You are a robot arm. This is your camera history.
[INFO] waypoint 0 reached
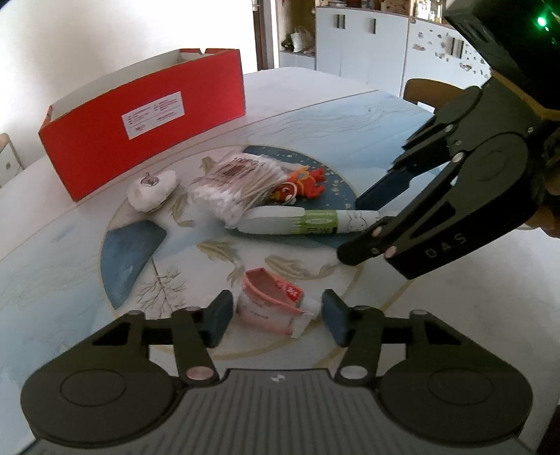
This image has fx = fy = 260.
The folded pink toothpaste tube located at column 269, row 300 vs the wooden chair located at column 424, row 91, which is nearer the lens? the folded pink toothpaste tube
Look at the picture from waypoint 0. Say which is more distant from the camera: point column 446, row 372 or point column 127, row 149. point column 127, row 149
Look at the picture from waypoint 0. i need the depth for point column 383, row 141 30.7 cm
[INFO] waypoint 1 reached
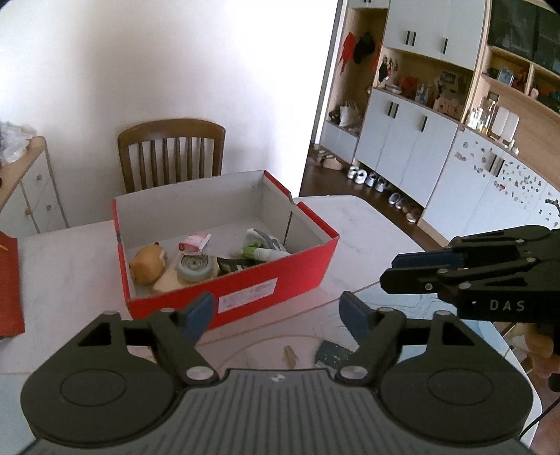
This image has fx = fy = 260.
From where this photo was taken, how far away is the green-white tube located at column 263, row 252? 36.7 cm
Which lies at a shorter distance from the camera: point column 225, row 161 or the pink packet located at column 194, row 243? the pink packet located at column 194, row 243
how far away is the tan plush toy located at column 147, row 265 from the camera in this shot 33.1 cm
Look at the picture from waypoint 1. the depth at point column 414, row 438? 3.4 cm
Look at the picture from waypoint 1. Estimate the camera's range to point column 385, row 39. 180.9 cm
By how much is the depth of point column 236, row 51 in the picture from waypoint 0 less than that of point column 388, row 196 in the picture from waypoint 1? 214.9 cm
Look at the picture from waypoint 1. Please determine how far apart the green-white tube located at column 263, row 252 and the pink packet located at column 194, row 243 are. 9.7 cm
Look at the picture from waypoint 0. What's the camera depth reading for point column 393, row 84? 173.8 cm
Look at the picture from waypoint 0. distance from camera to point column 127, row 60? 79.9 cm
